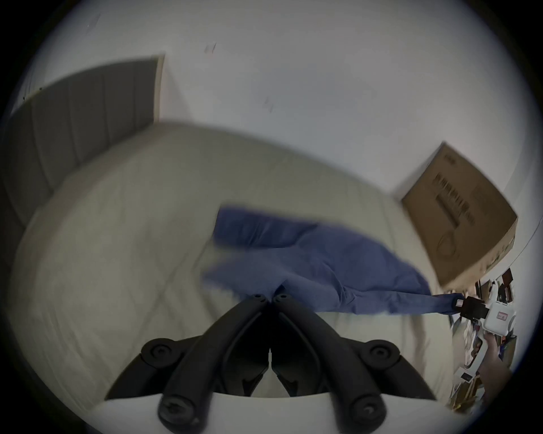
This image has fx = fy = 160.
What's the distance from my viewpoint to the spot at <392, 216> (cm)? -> 55.6 cm
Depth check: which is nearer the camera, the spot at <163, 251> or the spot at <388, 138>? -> the spot at <163, 251>
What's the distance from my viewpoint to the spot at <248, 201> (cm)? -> 34.7 cm
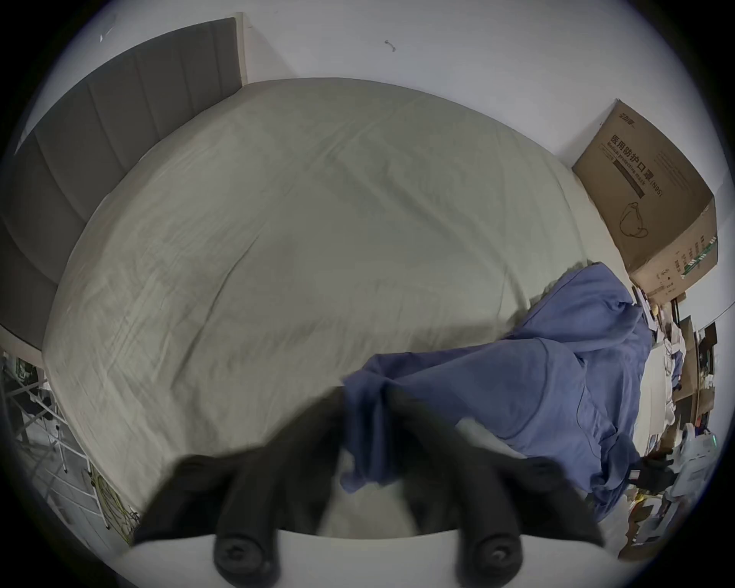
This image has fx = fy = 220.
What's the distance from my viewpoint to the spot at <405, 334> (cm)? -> 17.8 cm
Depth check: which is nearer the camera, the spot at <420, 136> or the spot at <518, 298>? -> the spot at <518, 298>
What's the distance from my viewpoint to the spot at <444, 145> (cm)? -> 33.4 cm
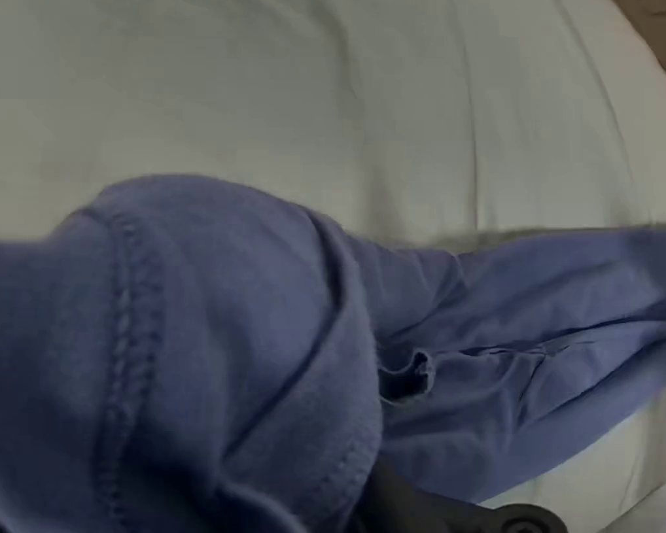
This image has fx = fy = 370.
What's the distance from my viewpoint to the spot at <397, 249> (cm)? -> 21.4 cm
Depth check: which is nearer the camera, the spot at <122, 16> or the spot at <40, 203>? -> the spot at <40, 203>
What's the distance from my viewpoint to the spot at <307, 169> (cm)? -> 21.8 cm
